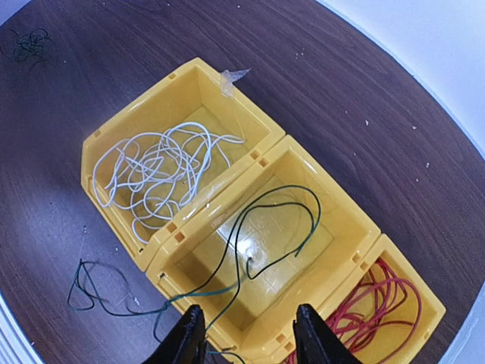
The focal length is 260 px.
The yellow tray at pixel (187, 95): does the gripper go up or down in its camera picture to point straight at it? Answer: Up.
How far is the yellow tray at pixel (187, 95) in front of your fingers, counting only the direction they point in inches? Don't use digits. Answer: Eight inches.
